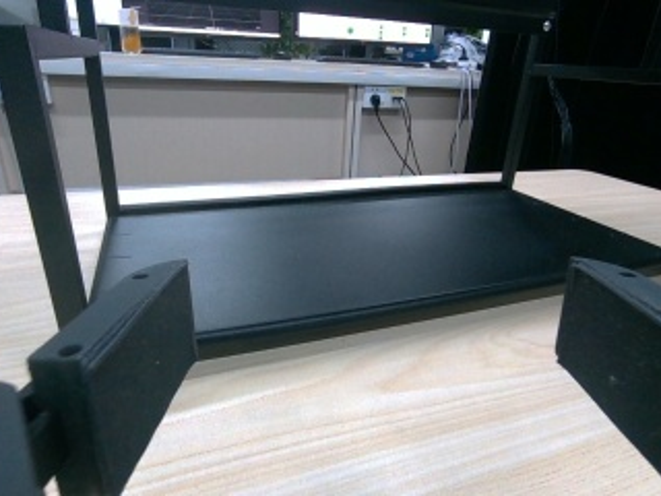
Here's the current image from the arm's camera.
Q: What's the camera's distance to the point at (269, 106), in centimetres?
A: Roughly 143.6 cm from the viewpoint.
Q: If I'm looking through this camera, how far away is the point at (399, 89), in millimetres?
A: Close to 1542 mm.
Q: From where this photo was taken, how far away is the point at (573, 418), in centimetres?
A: Around 17.8 cm.
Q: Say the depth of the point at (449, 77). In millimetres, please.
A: Around 1567 mm.
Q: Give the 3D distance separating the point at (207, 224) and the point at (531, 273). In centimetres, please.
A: Roughly 22.2 cm.
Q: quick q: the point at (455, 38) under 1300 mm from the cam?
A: No.
